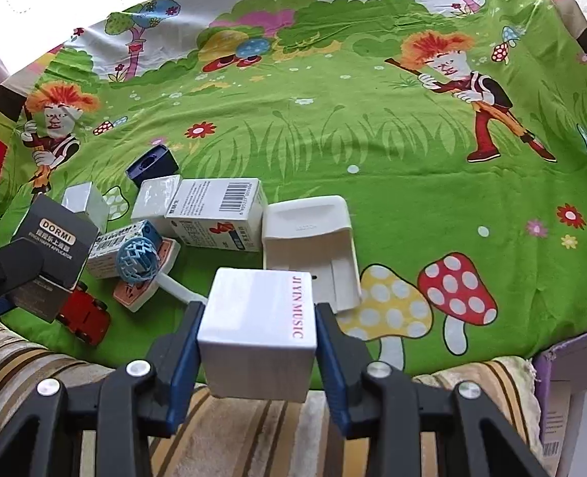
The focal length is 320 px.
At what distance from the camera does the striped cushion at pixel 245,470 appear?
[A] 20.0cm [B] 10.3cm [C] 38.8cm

B

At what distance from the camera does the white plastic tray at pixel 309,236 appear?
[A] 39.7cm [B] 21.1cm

B

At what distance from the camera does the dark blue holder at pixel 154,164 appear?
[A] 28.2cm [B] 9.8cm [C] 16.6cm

A

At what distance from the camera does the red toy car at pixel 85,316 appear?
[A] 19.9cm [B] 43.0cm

A

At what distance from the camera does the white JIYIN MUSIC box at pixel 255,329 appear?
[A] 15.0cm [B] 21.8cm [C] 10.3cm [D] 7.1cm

C

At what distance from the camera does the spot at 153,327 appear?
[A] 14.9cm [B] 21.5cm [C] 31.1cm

B

